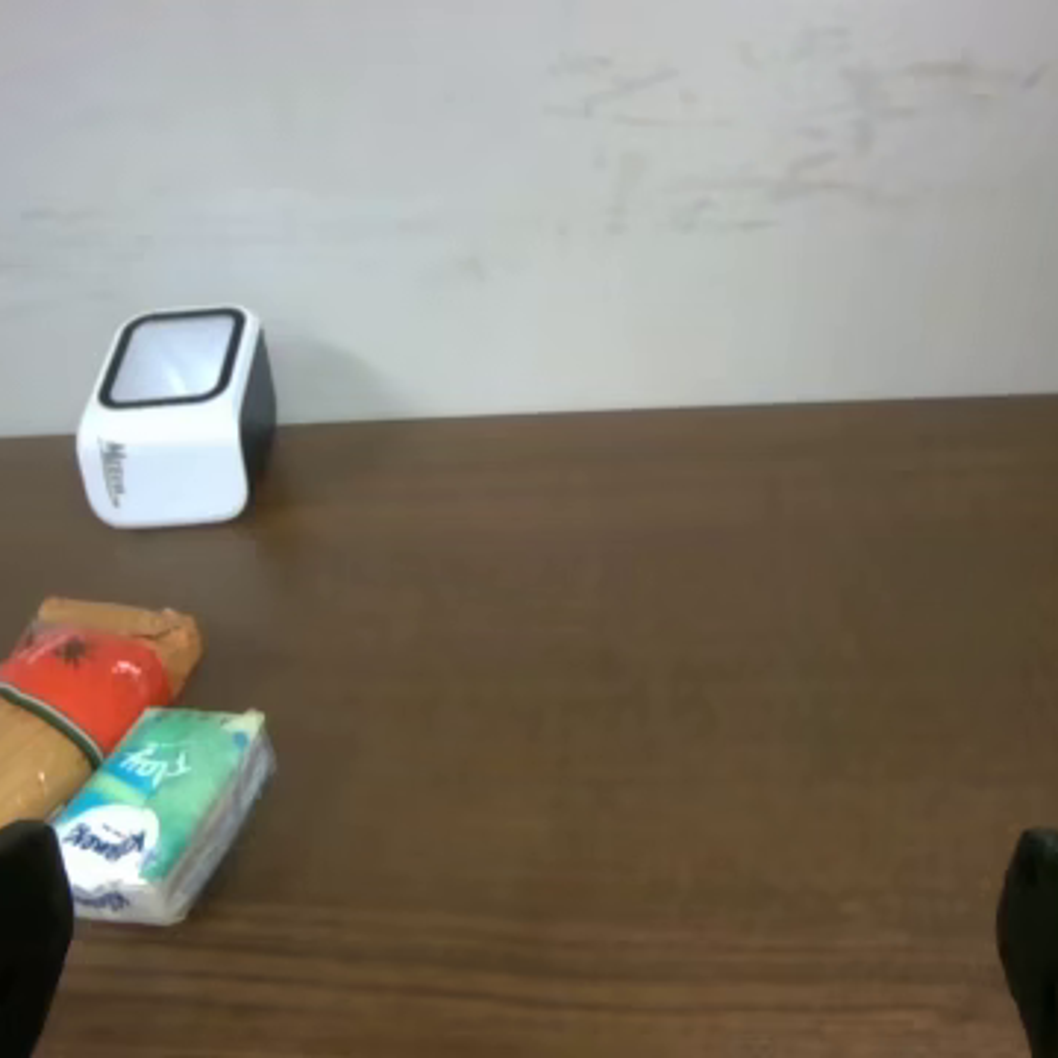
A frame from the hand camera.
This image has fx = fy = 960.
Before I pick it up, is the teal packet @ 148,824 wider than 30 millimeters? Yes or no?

yes

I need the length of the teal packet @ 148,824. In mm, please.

75 millimeters

